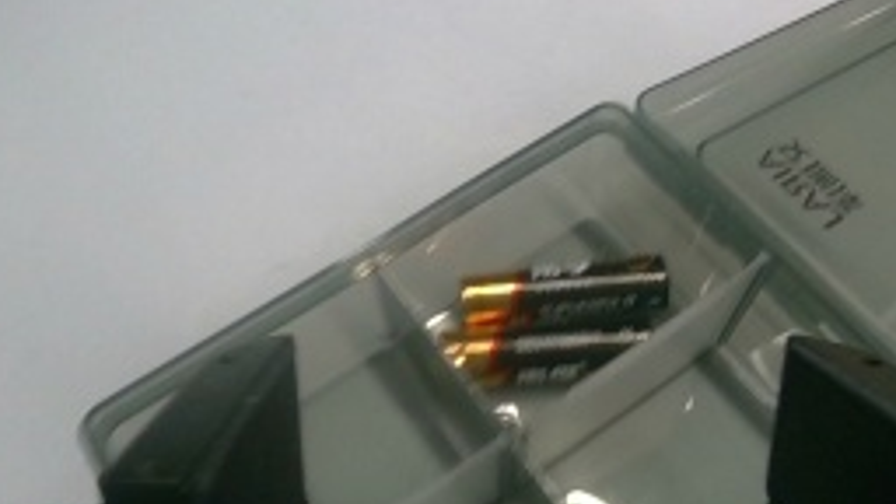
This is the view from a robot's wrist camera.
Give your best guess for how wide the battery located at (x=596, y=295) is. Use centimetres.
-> 1.4 cm
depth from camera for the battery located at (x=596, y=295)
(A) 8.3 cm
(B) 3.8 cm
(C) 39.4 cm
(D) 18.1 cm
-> (D) 18.1 cm
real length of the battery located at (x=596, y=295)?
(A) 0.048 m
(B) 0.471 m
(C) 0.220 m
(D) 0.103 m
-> (A) 0.048 m
